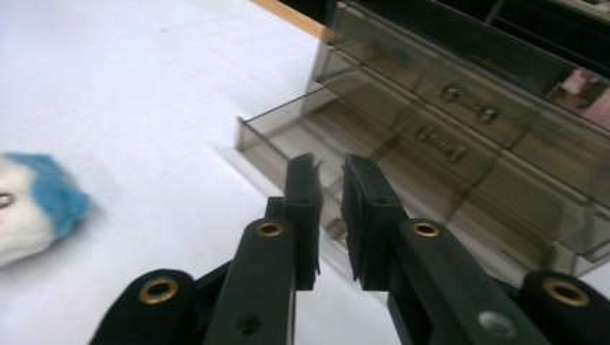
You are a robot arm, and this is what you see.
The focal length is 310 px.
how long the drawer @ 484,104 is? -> 2.6 inches or so.
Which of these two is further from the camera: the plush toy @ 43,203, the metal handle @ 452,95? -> The metal handle is deeper.
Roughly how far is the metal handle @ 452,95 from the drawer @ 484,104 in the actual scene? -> It comes to 0.8 inches.
